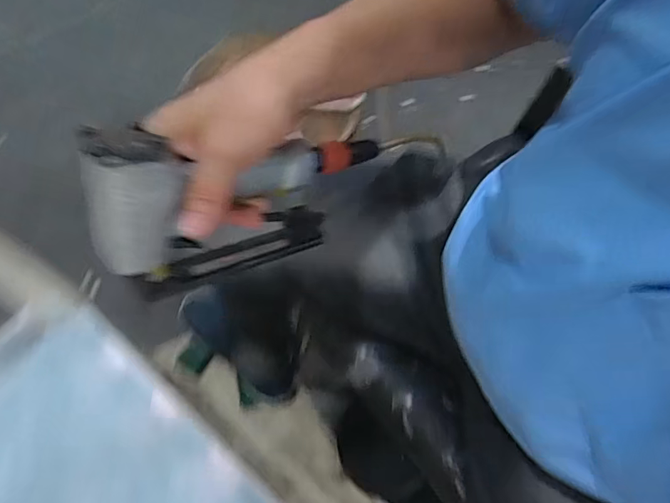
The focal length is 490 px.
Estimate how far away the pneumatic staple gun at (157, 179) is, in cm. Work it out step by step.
Endpoints: (77, 134), (379, 153)
Physical size ≈ 24.6 cm
Size in pixels = √((379 - 77)² + (153 - 134)²) = 303 px
Depth = focal length × physical size / size in pixels = 490 × 24.6 / 303 = 39.8 cm
